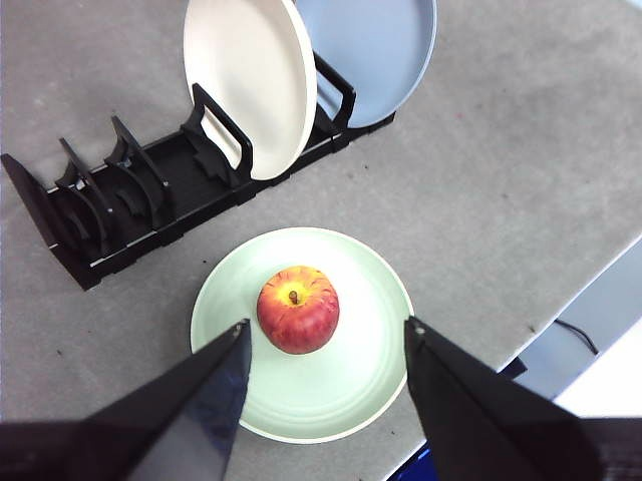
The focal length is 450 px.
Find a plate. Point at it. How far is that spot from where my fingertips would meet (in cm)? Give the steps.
Where the fingertips would meet: at (328, 332), depth ≈ 13.3 cm
Plate: at (361, 371), depth ≈ 40.7 cm
Ahead = object depth − fingertip depth = 40.7 − 13.3 = 27.4 cm
Right of the fingertips ≈ 3.0 cm
Down from the fingertips ≈ 9.0 cm
Total distance = √(ahead² + right² + down²) = √(27.4² + 3.0² + 9.0²) = 29.0 cm
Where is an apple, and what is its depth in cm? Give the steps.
Pixel: (298, 309)
Edges: (275, 275), (322, 345)
Size in pixels = √((322 − 275)² + (345 − 275)²) = 84 px
Real size ≈ 7.0 cm
Distance from the camera = focal length × real size ÷ size in pixels = 450 × 7.0 ÷ 84 = 37.5 cm
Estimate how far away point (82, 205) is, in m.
0.450
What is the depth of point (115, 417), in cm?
7.9
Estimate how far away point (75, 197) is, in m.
0.454
